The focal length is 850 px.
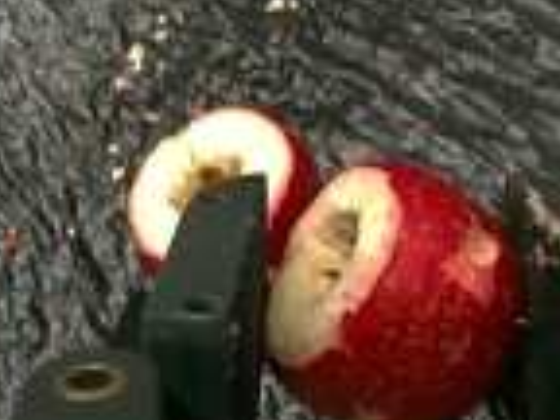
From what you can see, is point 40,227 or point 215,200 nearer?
point 215,200

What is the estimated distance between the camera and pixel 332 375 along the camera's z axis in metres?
0.086

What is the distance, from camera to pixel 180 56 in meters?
0.166

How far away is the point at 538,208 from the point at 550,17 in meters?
0.056

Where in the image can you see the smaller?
(208,173)

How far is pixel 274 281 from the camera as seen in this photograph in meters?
0.094

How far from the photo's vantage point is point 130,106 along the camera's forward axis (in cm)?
16.5

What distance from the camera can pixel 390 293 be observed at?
0.273ft

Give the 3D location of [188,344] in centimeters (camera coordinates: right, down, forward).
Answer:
(-0.7, 1.1, 7.0)

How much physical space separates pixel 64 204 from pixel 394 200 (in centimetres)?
9.0

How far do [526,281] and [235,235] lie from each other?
33 mm

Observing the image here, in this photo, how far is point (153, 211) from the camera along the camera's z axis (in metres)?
0.128

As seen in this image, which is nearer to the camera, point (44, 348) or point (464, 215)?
point (464, 215)

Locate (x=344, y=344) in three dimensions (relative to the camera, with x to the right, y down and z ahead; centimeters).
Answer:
(0.7, 1.3, 8.5)

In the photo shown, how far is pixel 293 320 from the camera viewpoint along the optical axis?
89 millimetres

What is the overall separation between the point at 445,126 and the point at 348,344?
0.196 ft

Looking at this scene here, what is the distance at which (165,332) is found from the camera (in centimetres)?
7.0

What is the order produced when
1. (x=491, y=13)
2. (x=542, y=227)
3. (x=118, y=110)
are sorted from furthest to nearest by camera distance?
(x=118, y=110), (x=491, y=13), (x=542, y=227)
